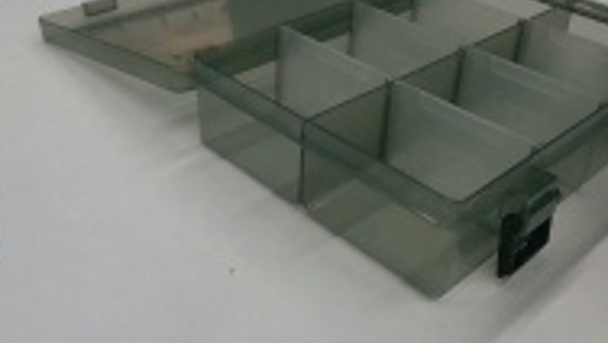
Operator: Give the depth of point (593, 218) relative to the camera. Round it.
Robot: about 0.27 meters
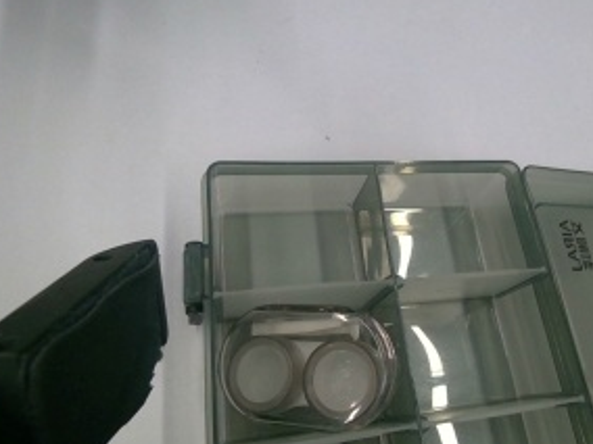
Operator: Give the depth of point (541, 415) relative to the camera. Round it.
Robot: about 0.18 meters
